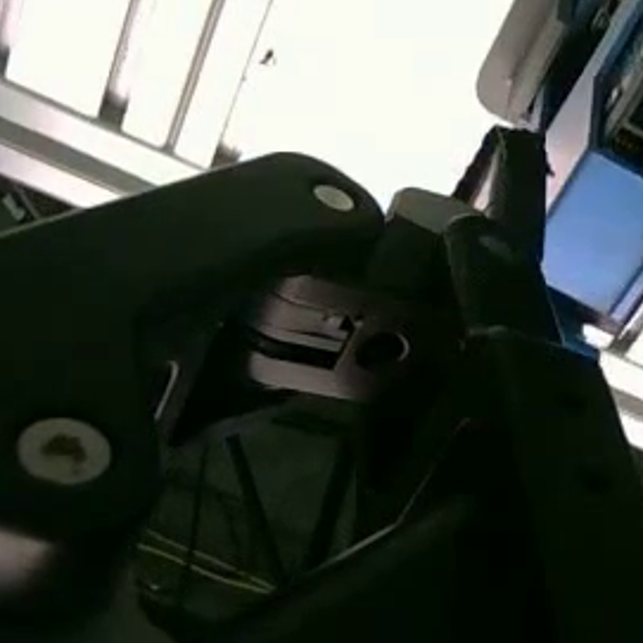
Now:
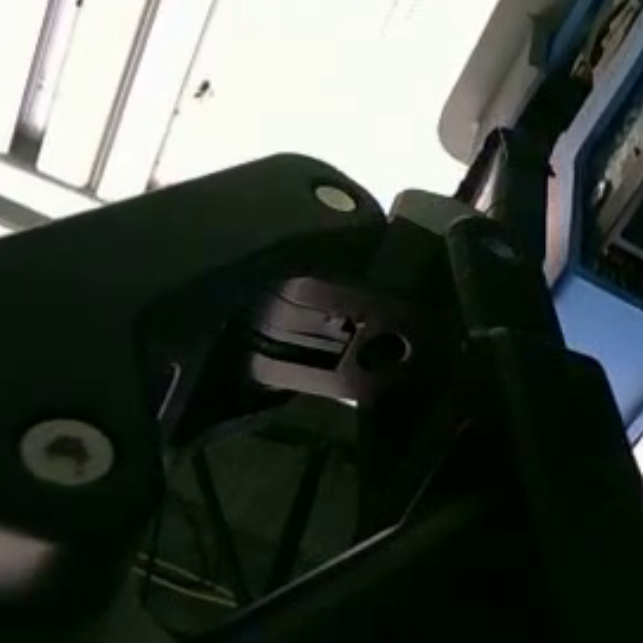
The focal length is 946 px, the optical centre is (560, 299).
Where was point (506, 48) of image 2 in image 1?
[535, 15]
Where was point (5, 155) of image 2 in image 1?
[95, 118]
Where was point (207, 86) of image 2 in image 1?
[271, 55]
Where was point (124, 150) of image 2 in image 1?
[198, 113]
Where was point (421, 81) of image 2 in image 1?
[460, 46]
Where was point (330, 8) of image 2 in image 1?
out of view
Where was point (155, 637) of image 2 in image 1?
on the gripper
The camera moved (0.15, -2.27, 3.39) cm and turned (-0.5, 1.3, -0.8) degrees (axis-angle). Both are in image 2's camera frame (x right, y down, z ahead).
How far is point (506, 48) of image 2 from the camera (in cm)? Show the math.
Match in image 1: (535, 15)
Lens distortion: small
With the camera's turn undone = (535, 15) rotated by (0.5, -1.3, 0.8) degrees = (517, 5)
Disparity in y = 5 - 48 = -43 px
Pixels from centre = 5 - 299 = -294 px
Depth = (focal length × move down - pixels from centre × move ahead) / disparity = (946 × (-2.27) - (-294) × 3.39) / (-43) = (-2147.42 - (-996.66)) / (-43) = -1150.76 / (-43) = 26.8 cm
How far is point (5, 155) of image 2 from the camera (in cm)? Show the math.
Match in image 1: (95, 118)
Lens distortion: too large to triangulate
Depth ≈ 28.2 cm
